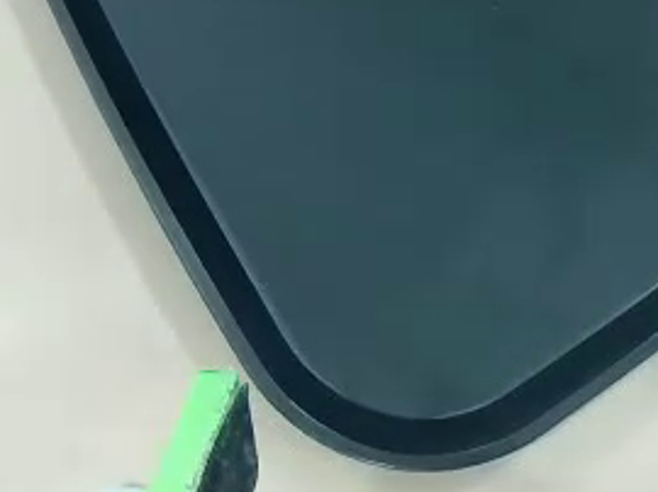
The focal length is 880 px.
camera depth of pixel x=86, y=101 (centimeters) ... 26
pixel x=488, y=235 camera range (centimeters) ... 26
lens-to-pixel x=237, y=113 distance (centimeters) ... 26
viewer distance to pixel x=130, y=373 (centimeters) ... 25
pixel x=130, y=373 / pixel x=539, y=437 distance (centimeters) ... 12
lens-to-pixel x=349, y=76 distance (centimeters) ... 26
pixel x=488, y=235 → pixel x=237, y=113 length (centimeters) ... 8
pixel x=305, y=420 camera range (centimeters) ... 23
